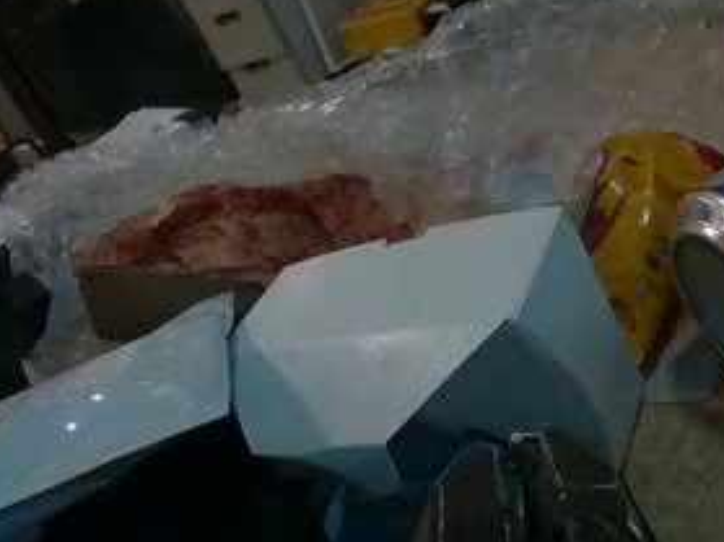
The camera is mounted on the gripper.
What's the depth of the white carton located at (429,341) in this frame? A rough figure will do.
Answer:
Around 0.24 m.
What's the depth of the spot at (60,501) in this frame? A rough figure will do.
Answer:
Around 0.21 m.
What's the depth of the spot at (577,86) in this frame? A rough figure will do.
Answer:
Around 0.35 m.
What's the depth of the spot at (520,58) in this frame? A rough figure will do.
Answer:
Around 0.37 m.
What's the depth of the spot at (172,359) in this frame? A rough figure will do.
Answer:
Around 0.24 m.
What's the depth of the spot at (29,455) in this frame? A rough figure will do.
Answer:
Around 0.22 m.
